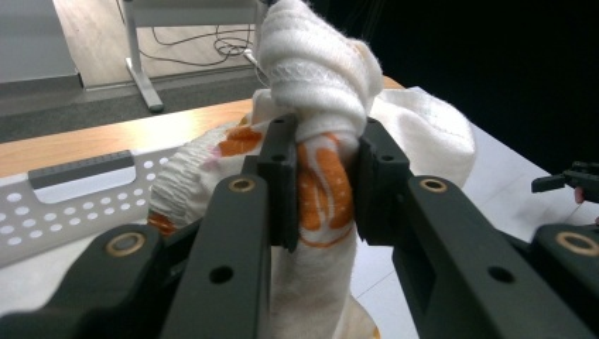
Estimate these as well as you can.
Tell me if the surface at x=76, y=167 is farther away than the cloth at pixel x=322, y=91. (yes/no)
yes
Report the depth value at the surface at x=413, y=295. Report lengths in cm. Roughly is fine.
roughly 8 centimeters
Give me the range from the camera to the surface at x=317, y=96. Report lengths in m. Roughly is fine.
roughly 0.09 meters
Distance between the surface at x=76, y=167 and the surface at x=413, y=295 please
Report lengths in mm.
roughly 293 millimeters
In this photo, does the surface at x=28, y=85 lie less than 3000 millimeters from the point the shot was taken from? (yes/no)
yes
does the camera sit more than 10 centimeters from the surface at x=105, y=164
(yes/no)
yes
